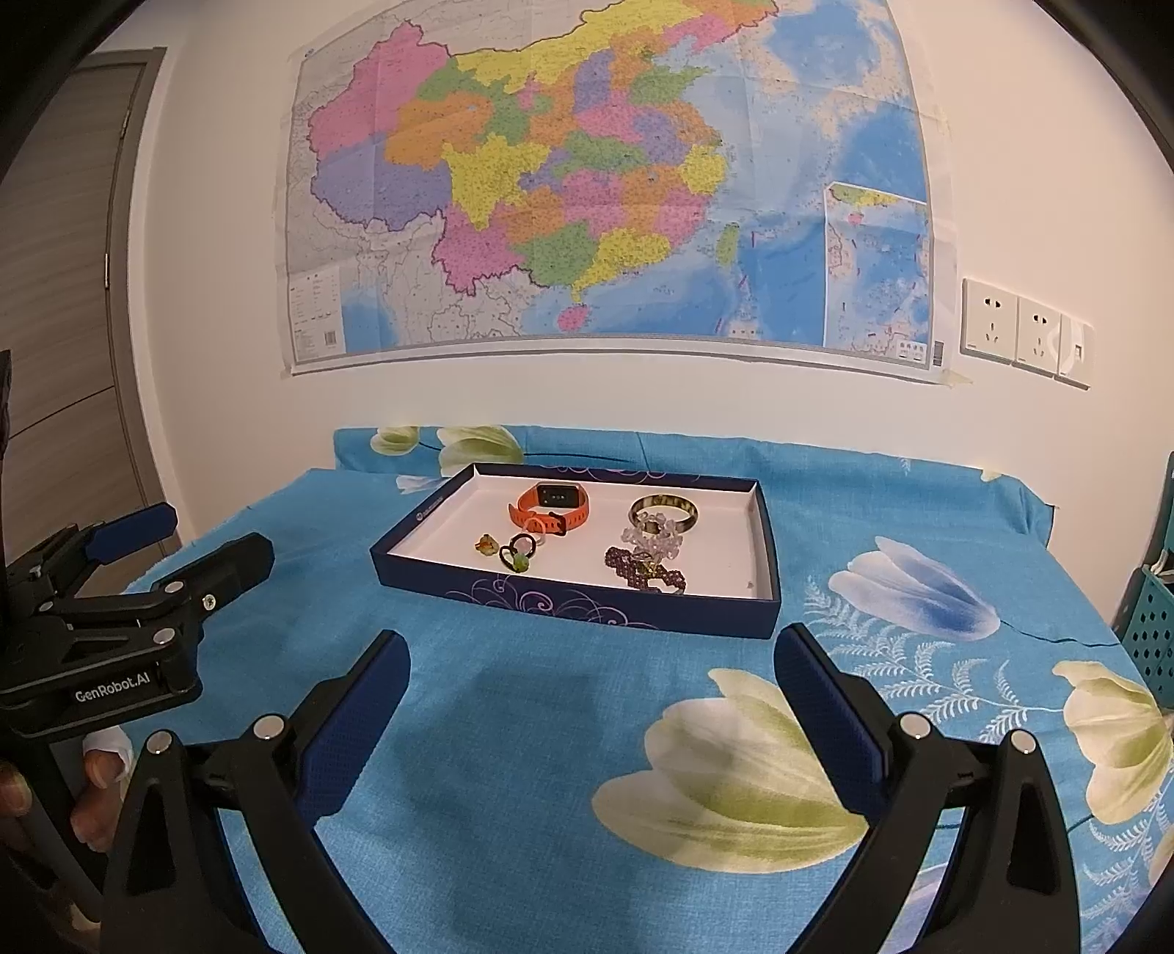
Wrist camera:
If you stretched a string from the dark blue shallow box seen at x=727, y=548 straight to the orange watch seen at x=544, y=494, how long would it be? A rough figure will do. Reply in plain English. In the real scene, the dark blue shallow box seen at x=727, y=548 and the orange watch seen at x=544, y=494 are separated by 7in, point to point.
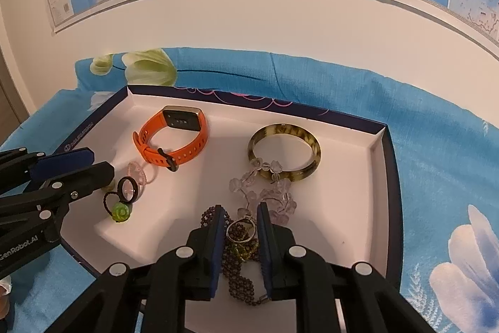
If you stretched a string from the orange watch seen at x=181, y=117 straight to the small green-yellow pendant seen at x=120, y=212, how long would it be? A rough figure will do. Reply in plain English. In the real scene, the orange watch seen at x=181, y=117 and the small green-yellow pendant seen at x=120, y=212 are separated by 4in, point to point.
